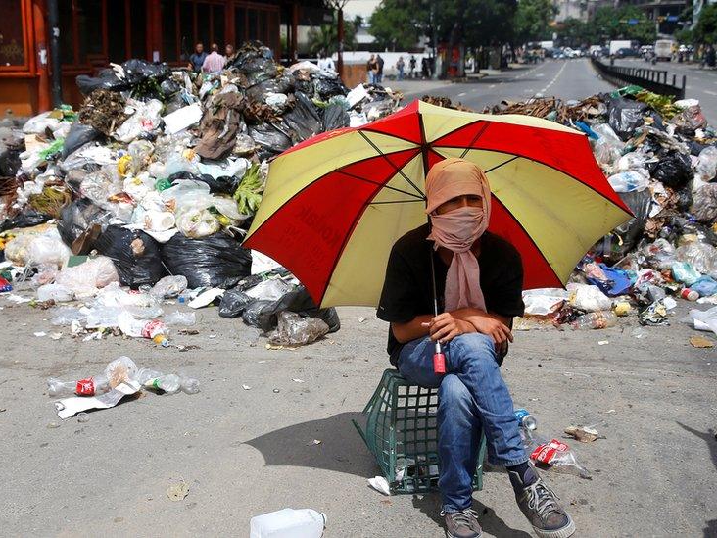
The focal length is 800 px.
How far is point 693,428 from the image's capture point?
394 centimetres

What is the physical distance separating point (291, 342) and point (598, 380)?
1900mm

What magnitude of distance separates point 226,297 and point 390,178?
3.02m

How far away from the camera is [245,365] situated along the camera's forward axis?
4.82 meters

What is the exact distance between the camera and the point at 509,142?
9.89 feet

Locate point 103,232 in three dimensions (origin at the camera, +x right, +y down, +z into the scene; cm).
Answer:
(-210, -30, 652)

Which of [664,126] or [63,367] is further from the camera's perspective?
[664,126]

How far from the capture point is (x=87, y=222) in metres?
6.73

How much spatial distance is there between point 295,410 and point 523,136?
1.93m

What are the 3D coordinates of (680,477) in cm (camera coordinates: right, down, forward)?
(137, 89, 345)

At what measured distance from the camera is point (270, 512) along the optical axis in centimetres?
314

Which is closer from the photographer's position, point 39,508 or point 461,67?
point 39,508

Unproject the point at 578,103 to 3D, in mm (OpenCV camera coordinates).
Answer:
(2414, -1819, 8871)

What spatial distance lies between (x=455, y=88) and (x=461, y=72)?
608 inches

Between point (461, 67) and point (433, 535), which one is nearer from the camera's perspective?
point (433, 535)

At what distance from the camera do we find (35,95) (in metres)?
17.7

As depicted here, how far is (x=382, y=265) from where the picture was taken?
3313 millimetres

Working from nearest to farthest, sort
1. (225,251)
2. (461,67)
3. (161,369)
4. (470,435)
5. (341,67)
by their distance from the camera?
(470,435)
(161,369)
(225,251)
(341,67)
(461,67)

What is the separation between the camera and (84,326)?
5439 millimetres

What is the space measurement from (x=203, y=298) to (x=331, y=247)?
2971 millimetres

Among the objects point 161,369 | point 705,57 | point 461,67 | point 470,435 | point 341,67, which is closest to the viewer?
point 470,435

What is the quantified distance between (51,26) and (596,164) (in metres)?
15.0

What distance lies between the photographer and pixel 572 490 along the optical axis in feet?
11.0
